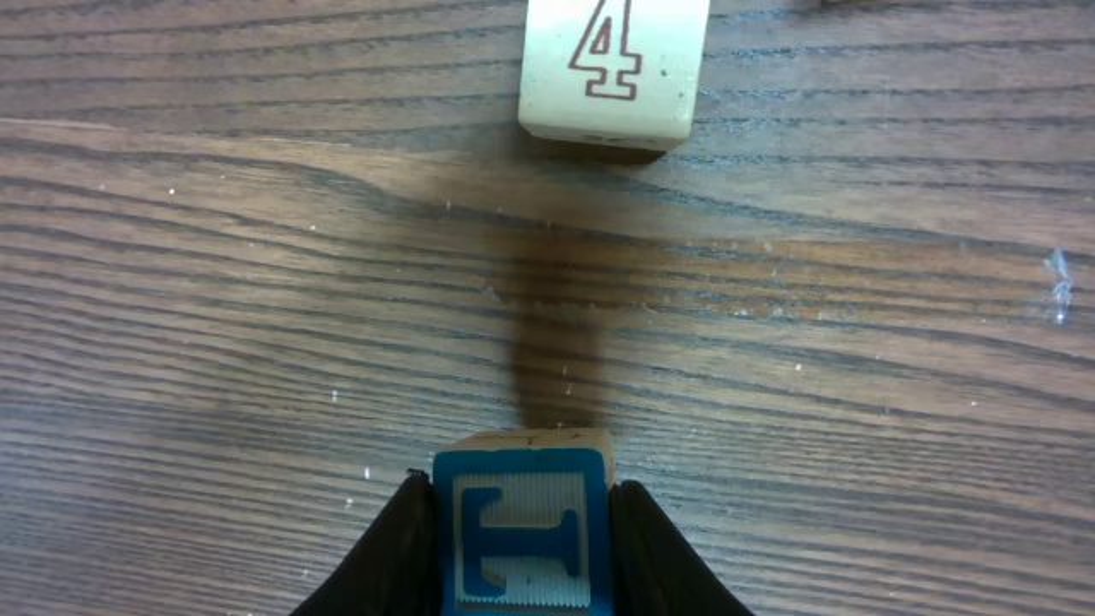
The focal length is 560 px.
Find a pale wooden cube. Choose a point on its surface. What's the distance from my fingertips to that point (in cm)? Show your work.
Where the fingertips would meet: at (541, 509), depth ≈ 9.5 cm
Pale wooden cube: at (613, 50), depth ≈ 9.3 cm
Forward = object depth − fingertip depth = 9.3 − 9.5 = -0.2 cm
Right of the fingertips ≈ 1.2 cm
Down from the fingertips ≈ -7.8 cm
Total distance = √(forward² + right² + down²) = √((-0.2)² + 1.2² + (-7.8)²) = 7.9 cm
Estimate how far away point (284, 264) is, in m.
0.139
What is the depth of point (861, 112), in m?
0.120
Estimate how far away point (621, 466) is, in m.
0.141
